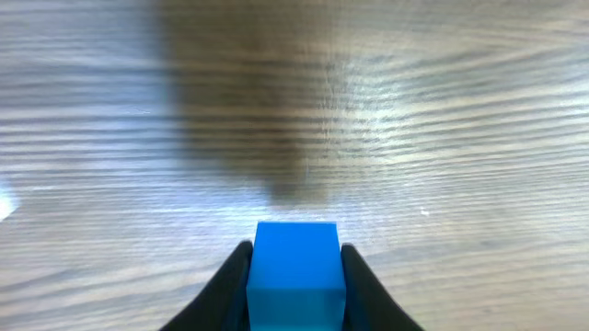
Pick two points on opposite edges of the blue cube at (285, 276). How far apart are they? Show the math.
Real size: about 2.4 cm
Endpoints: (249, 276), (343, 276)
Apparent size = 343 - 249 = 94 px
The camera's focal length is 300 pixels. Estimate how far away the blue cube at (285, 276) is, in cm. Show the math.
Distance from the camera = focal length * real size / apparent size = 300 * 2.4 / 94 = 7.7 cm
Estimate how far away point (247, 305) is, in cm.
6.6
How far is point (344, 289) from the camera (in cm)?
7.2
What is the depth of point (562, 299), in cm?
18.3
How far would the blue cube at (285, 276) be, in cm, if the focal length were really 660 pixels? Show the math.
Distance from the camera = focal length * real size / apparent size = 660 * 2.4 / 94 = 16.9 cm
